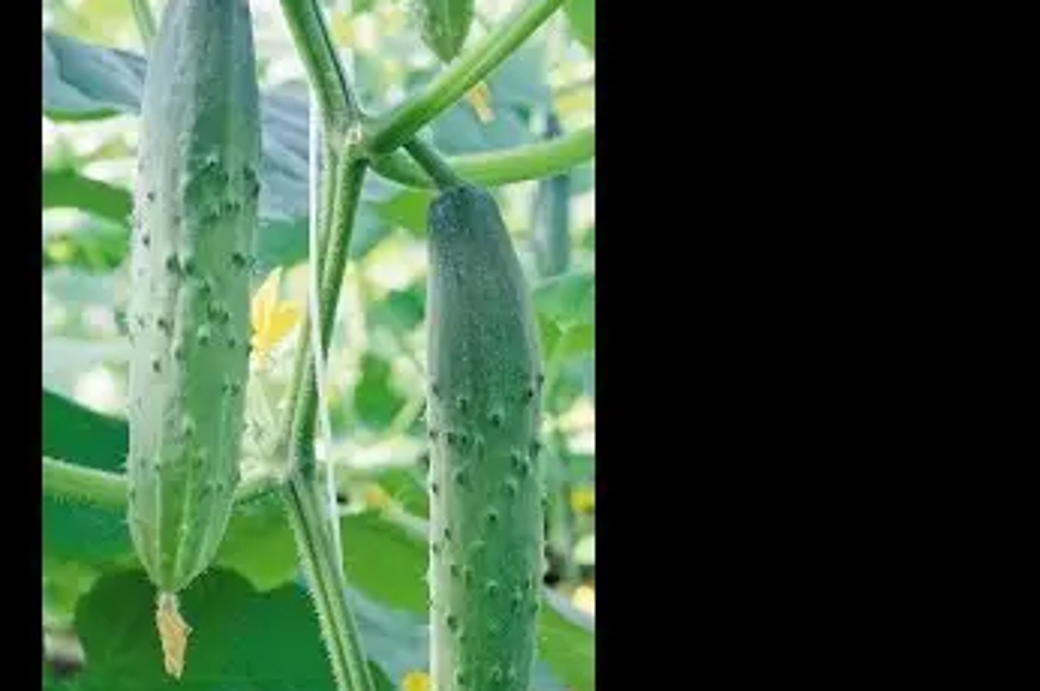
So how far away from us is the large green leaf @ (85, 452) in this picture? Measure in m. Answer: Approx. 0.685 m
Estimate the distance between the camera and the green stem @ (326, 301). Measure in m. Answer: Approx. 0.651 m
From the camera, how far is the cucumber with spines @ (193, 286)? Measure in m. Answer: Approx. 0.580 m
